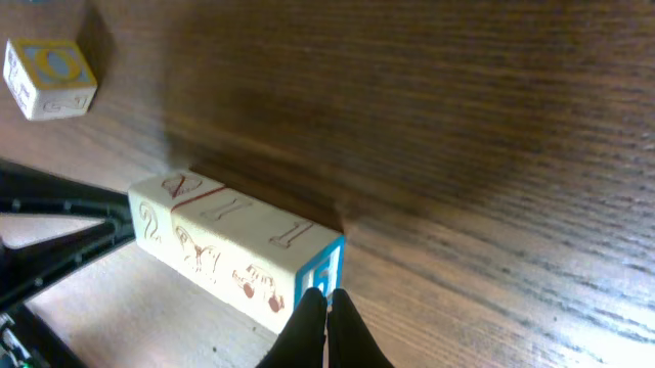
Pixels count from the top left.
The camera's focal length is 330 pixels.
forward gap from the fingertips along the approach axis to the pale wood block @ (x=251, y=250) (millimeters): 17
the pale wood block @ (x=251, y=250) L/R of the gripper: left
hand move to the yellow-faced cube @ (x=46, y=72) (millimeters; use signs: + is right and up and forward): [-146, 52, 108]
